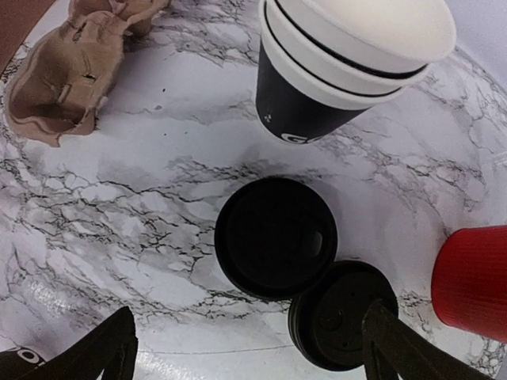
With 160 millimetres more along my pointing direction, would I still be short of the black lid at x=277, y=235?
No.

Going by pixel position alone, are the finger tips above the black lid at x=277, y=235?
No.

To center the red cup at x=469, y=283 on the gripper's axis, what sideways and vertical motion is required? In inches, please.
Right: 7 inches and down: 2 inches.

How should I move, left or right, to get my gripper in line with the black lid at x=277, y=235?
Right.

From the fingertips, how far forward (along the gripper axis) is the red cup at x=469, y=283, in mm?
52 millimetres.

